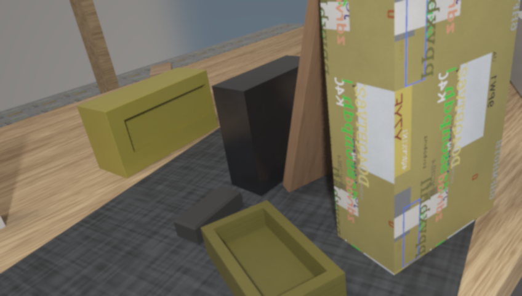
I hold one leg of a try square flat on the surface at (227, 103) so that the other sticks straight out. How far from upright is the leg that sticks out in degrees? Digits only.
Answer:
90
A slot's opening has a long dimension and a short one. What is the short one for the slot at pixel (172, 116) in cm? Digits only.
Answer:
3.3
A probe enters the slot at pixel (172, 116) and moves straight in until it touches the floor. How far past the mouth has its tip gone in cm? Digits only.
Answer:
0.6
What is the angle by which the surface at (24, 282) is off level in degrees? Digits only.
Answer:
0
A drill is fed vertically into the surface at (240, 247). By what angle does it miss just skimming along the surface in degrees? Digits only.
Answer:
90
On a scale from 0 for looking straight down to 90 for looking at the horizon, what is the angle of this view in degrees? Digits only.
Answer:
64
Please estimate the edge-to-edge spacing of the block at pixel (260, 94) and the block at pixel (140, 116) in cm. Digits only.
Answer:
10.3
